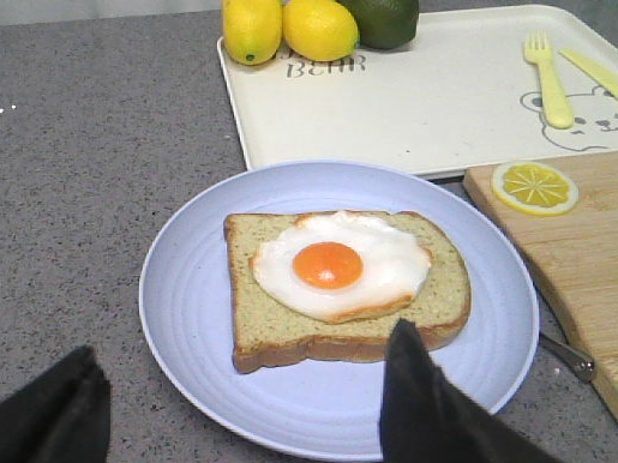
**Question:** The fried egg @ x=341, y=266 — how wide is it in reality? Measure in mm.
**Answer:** The estimated width of the fried egg @ x=341, y=266 is 90 mm.

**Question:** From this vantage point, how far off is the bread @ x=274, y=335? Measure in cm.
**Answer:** From where the picture was taken, the bread @ x=274, y=335 is about 32.2 cm away.

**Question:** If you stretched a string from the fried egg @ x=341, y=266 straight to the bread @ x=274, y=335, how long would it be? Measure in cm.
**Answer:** The distance separating the fried egg @ x=341, y=266 and the bread @ x=274, y=335 is roughly 5.7 cm.

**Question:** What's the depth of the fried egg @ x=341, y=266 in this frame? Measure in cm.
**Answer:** From where the picture was taken, the fried egg @ x=341, y=266 is about 33.9 cm away.

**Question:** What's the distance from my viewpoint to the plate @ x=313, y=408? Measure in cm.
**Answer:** Relative to the camera, the plate @ x=313, y=408 sits at a depth of 31.5 cm.

